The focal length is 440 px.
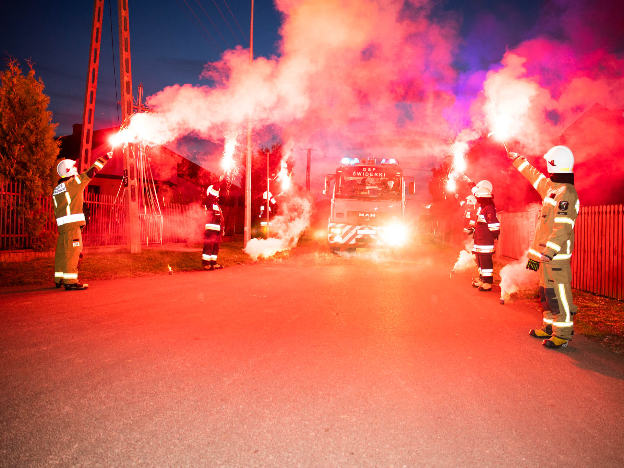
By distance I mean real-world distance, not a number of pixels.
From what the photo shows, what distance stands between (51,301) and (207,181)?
3318 cm

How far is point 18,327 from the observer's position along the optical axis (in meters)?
5.36

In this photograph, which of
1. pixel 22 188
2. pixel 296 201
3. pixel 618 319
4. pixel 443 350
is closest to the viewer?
pixel 443 350

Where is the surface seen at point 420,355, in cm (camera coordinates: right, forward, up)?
(114, 456, -127)

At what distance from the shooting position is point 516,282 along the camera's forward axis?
9.06 metres

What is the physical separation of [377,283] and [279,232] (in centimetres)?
2418

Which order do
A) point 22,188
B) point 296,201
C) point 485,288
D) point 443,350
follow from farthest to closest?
point 296,201, point 22,188, point 485,288, point 443,350

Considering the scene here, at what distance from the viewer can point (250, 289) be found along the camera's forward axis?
28.7ft

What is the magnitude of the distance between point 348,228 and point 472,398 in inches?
529

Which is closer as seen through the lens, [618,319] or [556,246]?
[556,246]

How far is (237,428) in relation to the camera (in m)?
2.92

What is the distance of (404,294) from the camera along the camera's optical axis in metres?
8.44

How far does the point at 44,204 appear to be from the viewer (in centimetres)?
1266

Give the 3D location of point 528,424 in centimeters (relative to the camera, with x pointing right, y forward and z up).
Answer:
(150, 300, -133)

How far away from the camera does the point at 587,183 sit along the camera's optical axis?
18572 mm

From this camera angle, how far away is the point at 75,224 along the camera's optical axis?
26.9ft

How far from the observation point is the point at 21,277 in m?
9.41

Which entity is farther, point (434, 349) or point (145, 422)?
point (434, 349)

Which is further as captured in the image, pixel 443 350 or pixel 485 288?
pixel 485 288

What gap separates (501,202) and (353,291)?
61.7ft

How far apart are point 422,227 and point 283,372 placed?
233ft

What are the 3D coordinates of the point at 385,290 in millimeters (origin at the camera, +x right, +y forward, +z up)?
(1510, 8944, -1152)

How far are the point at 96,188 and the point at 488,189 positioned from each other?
25.4 metres
